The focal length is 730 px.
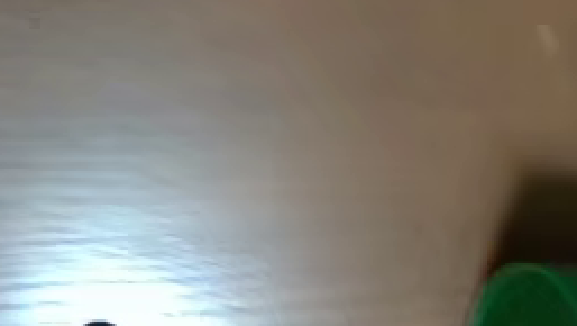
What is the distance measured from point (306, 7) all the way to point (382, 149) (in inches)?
1.96

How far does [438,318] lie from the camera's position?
0.248 meters

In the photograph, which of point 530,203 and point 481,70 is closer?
point 481,70

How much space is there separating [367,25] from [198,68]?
0.158 feet

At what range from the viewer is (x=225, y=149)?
20.9cm

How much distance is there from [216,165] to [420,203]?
0.066m

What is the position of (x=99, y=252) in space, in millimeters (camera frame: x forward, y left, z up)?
(210, 49, -24)

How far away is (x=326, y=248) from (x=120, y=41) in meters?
0.086

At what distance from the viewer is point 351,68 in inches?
8.26

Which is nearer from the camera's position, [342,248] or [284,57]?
[284,57]

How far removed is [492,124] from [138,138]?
0.353 feet

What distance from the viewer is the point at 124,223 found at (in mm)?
209

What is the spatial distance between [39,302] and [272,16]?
0.320ft

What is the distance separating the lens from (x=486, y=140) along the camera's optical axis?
229 millimetres

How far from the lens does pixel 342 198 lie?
223 mm

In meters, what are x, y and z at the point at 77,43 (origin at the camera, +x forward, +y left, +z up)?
(0.190, 0.051, 0.030)

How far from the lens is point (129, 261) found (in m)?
0.213

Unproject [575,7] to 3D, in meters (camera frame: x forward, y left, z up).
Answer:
(0.222, -0.093, 0.050)

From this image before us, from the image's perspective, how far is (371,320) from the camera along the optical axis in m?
0.240

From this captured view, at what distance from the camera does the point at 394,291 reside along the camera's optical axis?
0.784ft
